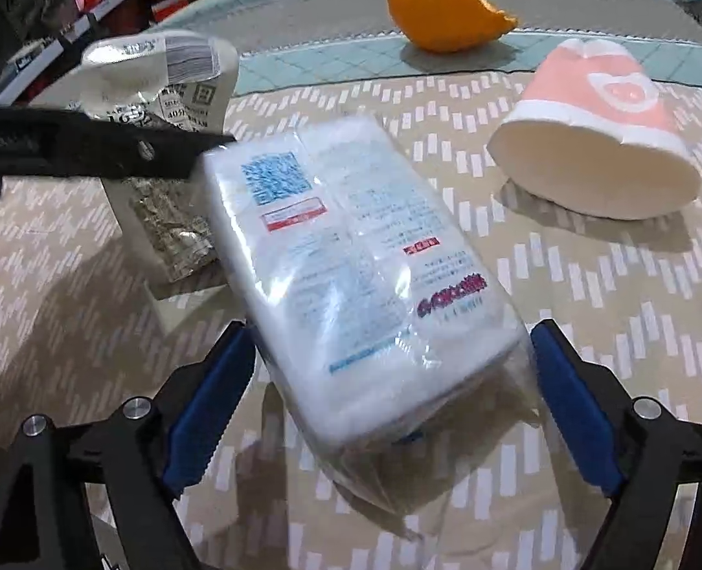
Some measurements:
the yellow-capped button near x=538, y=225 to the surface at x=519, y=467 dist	can't see any yellow-capped button
the surface at x=109, y=387 distance from viewpoint	15 centimetres
